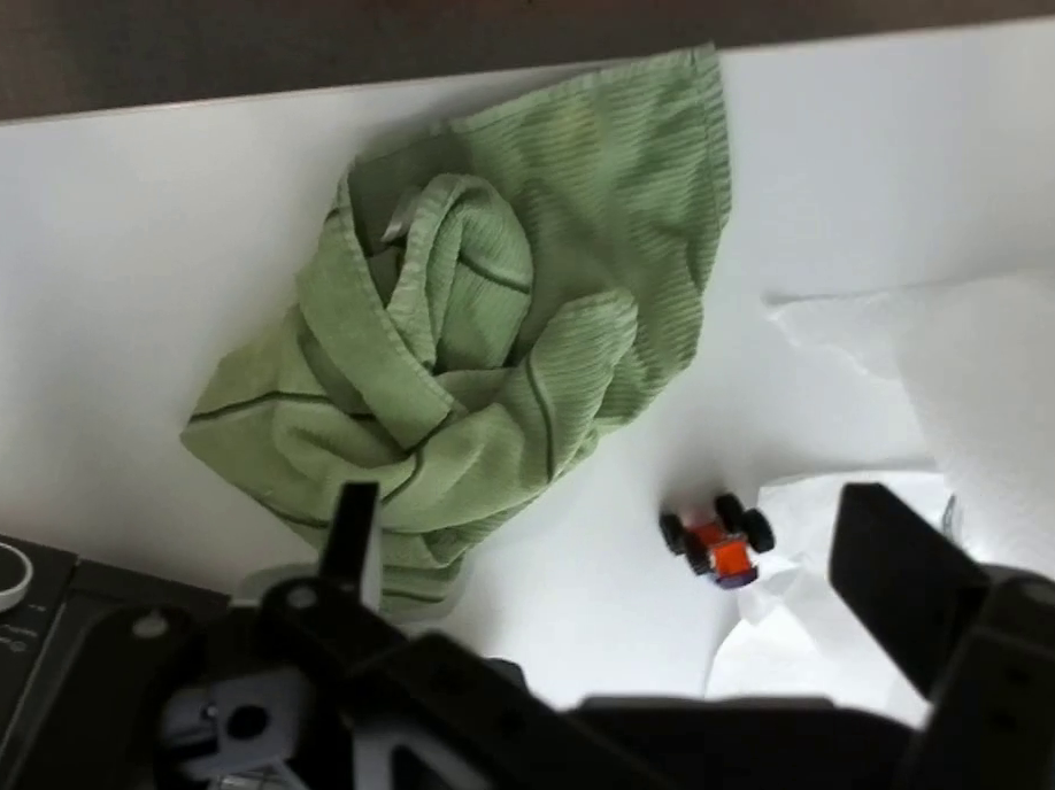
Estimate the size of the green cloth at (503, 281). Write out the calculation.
Physical size ≈ 34.8 cm
Opposite edges: (276, 517), (719, 59)
Size in the image = √((719 - 276)² + (517 - 59)²) = 637 px
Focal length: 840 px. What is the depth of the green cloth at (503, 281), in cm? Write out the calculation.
Distance = focal length · physical size / size in the image = 840 · 34.8 / 637 = 45.9 cm
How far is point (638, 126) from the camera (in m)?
0.456
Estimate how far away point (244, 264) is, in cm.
45.6
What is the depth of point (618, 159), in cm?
46.1
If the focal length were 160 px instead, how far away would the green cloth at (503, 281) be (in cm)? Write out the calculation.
Distance = focal length · physical size / size in the image = 160 · 34.8 / 637 = 8.7 cm
